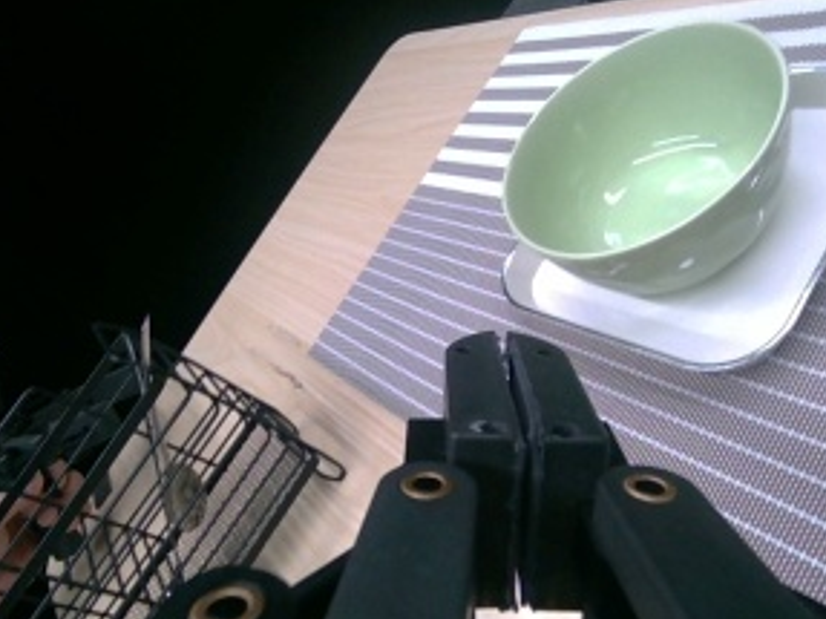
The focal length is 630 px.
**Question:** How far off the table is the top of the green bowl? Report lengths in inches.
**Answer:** 2.6

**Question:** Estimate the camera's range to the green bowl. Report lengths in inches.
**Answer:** 12.0

